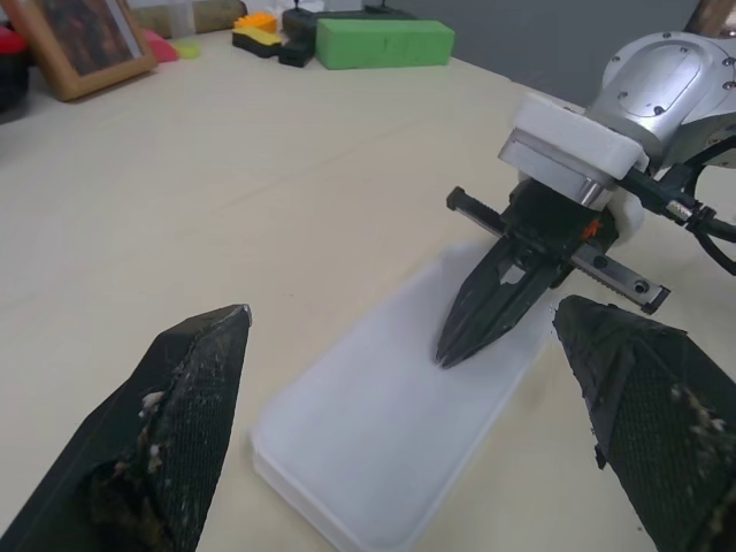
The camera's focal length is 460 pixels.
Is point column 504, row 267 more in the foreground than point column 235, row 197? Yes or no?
yes
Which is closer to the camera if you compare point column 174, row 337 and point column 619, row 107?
point column 174, row 337
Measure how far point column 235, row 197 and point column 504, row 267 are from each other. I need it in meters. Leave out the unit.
0.23
